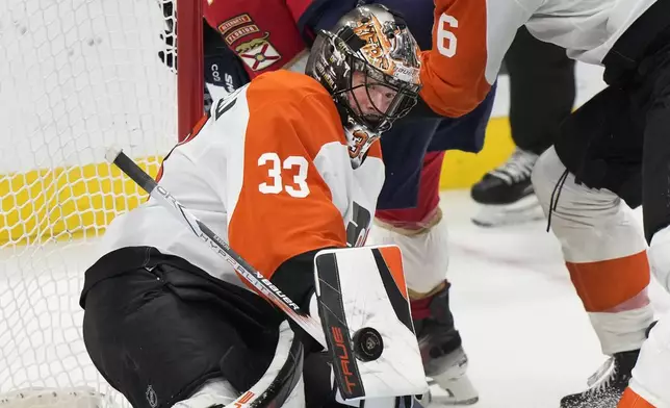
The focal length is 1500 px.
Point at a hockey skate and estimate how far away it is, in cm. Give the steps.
Pixel: (443, 355)
Endpoints: (433, 296), (453, 404)
Size in the image = √((453 - 433)² + (404 - 296)²) = 110 px
True size ≈ 35.4 cm
Distance = focal length · true size / size in the image = 1500 · 35.4 / 110 = 482.7 cm
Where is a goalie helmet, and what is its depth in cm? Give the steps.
Pixel: (368, 73)
Endpoints: (362, 160), (366, 6)
Size in the image = √((366 - 362)² + (160 - 6)²) = 154 px
True size ≈ 37.4 cm
Distance = focal length · true size / size in the image = 1500 · 37.4 / 154 = 364.3 cm
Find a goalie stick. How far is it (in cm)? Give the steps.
Pixel: (215, 244)
Endpoints: (107, 150), (326, 346)
Size in the image = √((326 - 107)² + (346 - 150)²) = 294 px
True size ≈ 66.7 cm
Distance = focal length · true size / size in the image = 1500 · 66.7 / 294 = 340.3 cm
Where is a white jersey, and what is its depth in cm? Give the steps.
Pixel: (260, 180)
Endpoints: (102, 245), (377, 145)
Size in the image = √((377 - 102)² + (245 - 145)²) = 293 px
True size ≈ 68.7 cm
Distance = focal length · true size / size in the image = 1500 · 68.7 / 293 = 351.7 cm
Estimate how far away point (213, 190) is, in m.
3.679
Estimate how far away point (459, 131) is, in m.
4.796
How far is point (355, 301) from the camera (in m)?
3.218
